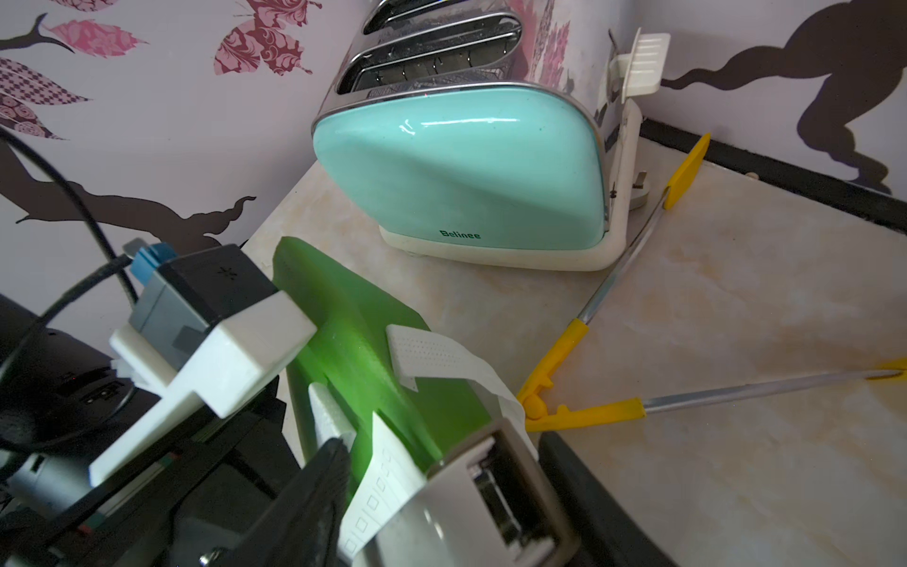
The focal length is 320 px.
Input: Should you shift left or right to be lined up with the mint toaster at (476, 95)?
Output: Right
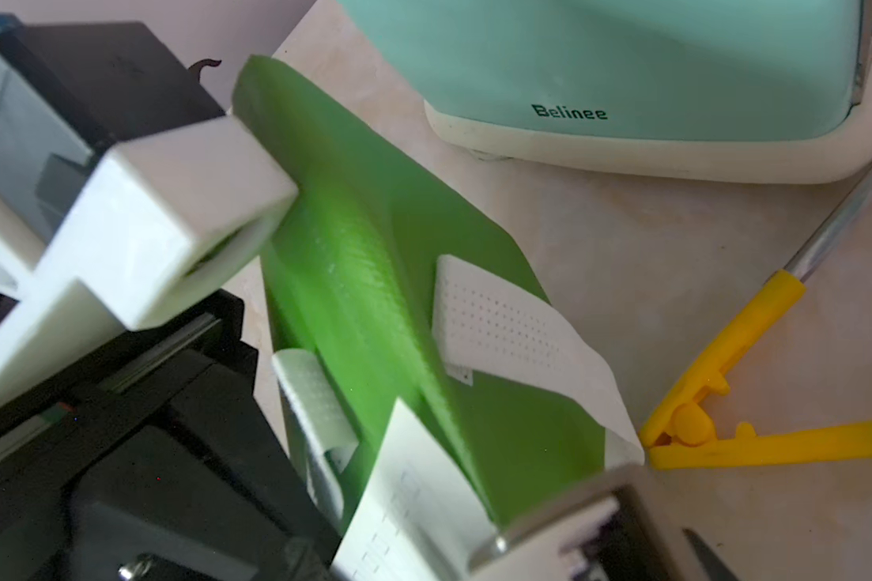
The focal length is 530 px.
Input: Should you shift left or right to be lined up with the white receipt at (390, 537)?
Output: Left
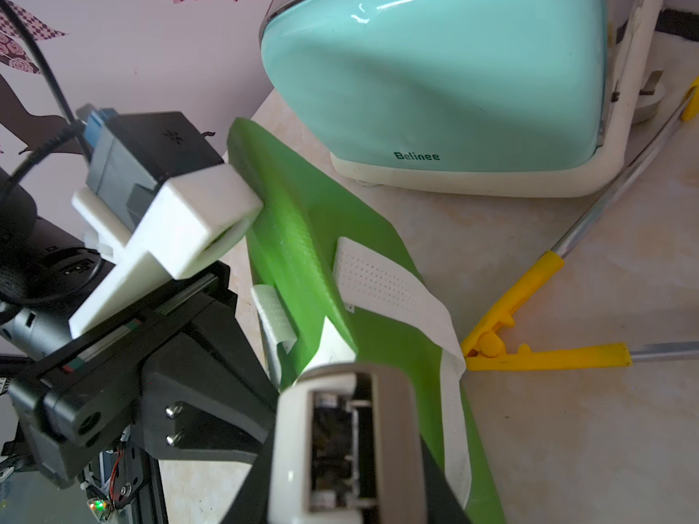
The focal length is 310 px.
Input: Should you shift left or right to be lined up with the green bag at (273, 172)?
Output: Left
